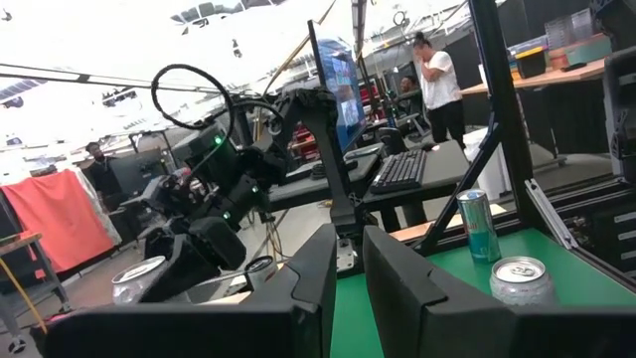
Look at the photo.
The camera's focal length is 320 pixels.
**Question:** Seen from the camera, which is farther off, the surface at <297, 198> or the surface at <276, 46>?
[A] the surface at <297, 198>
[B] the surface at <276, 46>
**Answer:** [B] the surface at <276, 46>

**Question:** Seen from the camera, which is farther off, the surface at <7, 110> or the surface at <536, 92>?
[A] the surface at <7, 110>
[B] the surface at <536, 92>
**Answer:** [A] the surface at <7, 110>

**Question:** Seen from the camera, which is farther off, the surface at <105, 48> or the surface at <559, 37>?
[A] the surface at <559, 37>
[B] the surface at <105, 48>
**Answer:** [B] the surface at <105, 48>

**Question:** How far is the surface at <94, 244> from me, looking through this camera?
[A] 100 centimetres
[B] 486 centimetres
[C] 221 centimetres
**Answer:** [B] 486 centimetres

